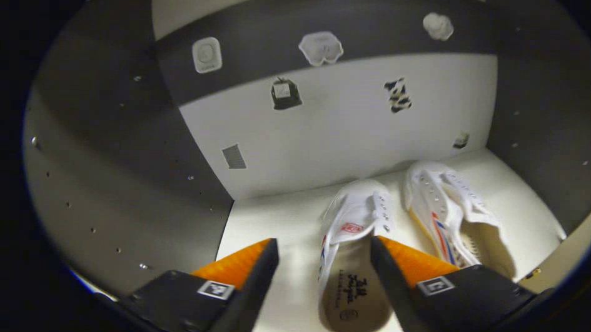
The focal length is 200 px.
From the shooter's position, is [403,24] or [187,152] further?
[187,152]

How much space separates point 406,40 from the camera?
0.158 meters

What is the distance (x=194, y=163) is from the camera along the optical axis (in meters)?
0.252

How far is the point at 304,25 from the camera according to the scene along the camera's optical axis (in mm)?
160

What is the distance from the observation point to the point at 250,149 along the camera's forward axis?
26.8 cm

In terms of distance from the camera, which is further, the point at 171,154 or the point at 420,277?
the point at 171,154

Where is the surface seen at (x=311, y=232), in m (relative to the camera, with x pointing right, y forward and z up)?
(0.019, 0.250, -0.101)

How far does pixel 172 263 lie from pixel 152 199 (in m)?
0.079

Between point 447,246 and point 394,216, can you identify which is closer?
point 447,246

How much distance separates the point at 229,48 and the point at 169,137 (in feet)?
0.455

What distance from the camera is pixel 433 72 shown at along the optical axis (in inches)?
6.98

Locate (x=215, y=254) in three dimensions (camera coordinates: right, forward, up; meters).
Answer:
(-0.114, 0.239, -0.141)

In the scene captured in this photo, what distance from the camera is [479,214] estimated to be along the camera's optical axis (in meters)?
0.121

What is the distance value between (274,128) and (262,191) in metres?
0.127

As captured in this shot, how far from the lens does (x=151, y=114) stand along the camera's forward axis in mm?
176

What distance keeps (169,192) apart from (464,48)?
421 mm

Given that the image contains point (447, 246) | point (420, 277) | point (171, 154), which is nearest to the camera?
point (420, 277)

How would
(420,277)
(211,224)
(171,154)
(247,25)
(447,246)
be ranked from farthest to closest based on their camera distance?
(211,224) → (171,154) → (247,25) → (447,246) → (420,277)

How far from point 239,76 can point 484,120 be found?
14.87 inches

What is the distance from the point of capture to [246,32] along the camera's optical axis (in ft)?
0.545

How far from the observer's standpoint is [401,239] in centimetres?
19.6

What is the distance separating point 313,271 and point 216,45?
1.021 ft

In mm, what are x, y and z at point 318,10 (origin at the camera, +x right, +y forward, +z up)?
(18, 147, 182)
